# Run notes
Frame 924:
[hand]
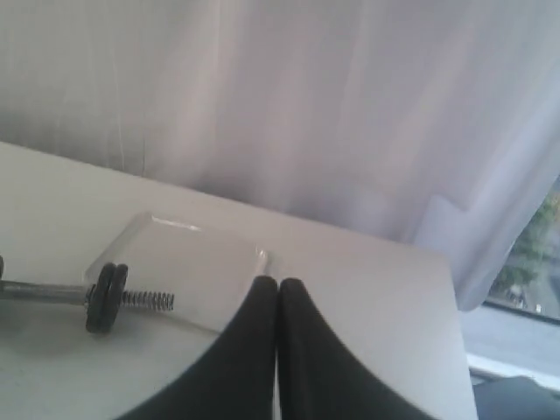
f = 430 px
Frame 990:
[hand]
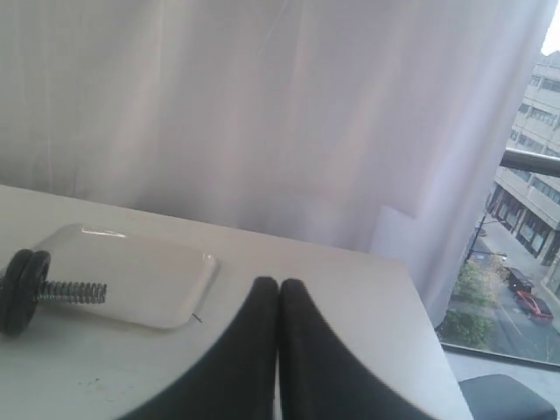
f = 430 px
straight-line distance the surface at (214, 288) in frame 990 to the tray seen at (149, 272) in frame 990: 4.1 inches
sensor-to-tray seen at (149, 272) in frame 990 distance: 25.3 inches
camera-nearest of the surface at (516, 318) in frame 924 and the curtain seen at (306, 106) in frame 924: The curtain seen at (306, 106) in frame 924
